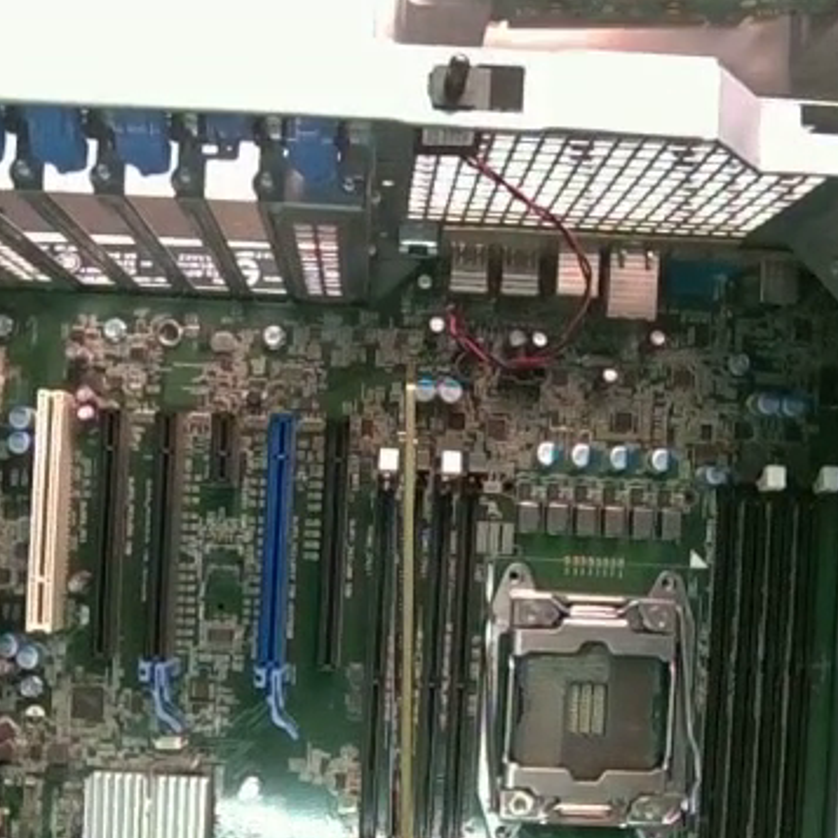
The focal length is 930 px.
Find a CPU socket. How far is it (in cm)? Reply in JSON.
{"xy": [588, 740], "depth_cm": 34.0}
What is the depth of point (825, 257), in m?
0.28
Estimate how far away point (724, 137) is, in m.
0.19
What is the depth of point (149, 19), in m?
0.35
